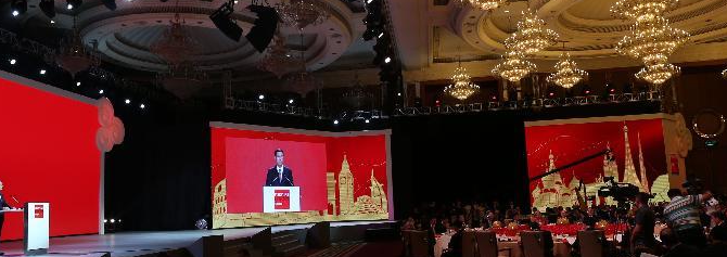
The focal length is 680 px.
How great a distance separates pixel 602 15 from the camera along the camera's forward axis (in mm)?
16350

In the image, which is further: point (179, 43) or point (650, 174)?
point (650, 174)

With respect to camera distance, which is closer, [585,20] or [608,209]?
[608,209]

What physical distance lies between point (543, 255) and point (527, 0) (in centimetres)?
702

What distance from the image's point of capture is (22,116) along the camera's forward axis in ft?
40.5

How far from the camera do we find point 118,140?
15.1 metres

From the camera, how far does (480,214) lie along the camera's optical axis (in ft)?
49.4

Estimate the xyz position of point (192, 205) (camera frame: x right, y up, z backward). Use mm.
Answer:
(-4179, -1883, -16433)

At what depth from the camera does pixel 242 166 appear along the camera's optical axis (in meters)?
17.4

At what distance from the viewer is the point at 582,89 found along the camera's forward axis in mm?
20049

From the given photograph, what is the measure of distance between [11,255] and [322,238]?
8019mm

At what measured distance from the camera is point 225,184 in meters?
16.8

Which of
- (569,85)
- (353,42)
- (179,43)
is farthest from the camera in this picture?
(353,42)

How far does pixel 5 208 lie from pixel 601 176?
1422 centimetres

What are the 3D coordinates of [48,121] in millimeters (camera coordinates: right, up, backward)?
(-6231, 128, -13123)

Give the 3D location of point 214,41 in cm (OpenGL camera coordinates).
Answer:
(-372, 216, -1674)

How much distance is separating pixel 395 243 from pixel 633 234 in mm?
9860

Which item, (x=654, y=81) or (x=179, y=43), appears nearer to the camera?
(x=179, y=43)

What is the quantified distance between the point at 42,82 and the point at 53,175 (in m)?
1.84

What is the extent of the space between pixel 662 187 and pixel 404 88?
745 centimetres

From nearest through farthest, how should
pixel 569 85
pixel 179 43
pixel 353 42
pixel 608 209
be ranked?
pixel 179 43
pixel 608 209
pixel 569 85
pixel 353 42

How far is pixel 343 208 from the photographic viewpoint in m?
19.4

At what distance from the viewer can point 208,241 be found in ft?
30.1
